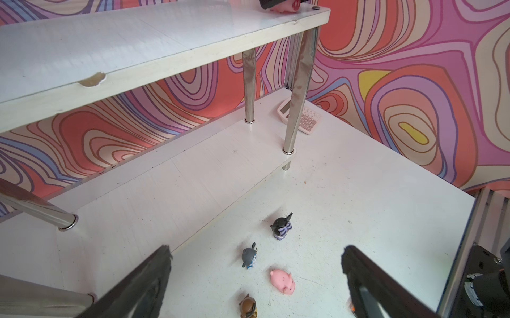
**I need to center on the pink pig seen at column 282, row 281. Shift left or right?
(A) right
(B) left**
(A)

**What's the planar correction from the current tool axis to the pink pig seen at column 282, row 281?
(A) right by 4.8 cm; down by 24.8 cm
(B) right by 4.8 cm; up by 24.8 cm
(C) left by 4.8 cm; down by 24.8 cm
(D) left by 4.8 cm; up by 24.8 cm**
(A)

